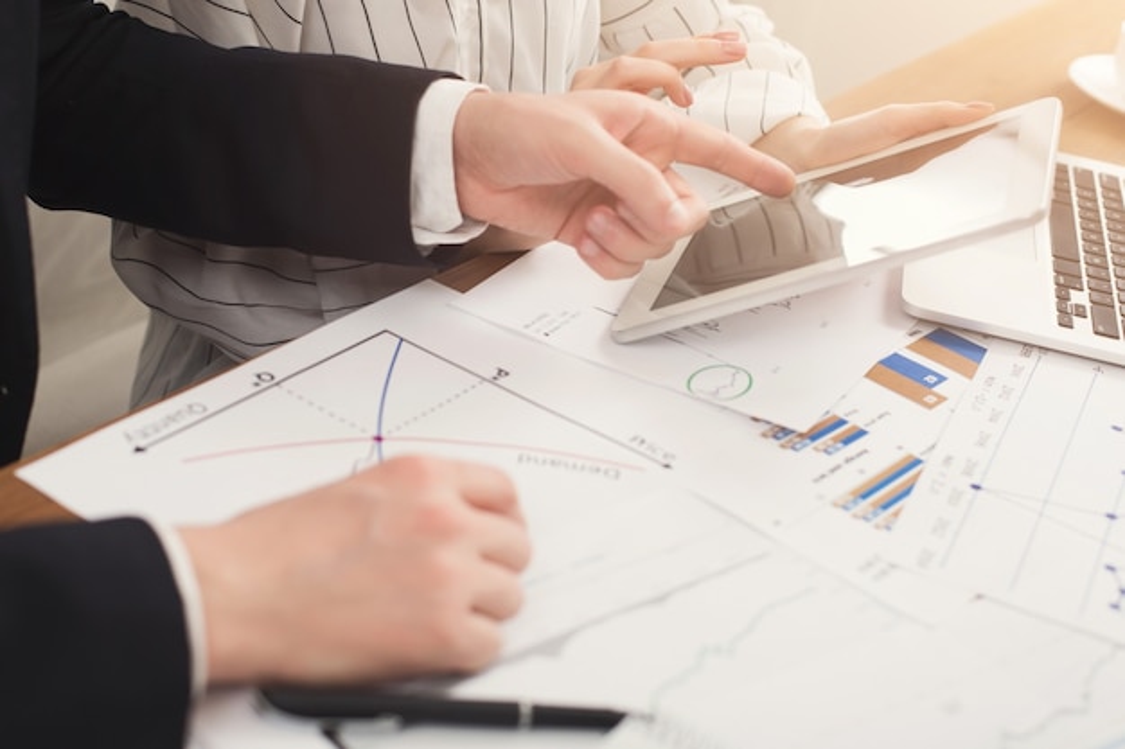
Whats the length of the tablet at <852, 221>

It's about 24.0 centimetres long.

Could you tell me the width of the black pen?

It measures about 0.9 centimetres.

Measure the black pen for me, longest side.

around 12.9 centimetres

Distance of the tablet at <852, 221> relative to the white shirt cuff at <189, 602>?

They're about 39.4 centimetres apart.

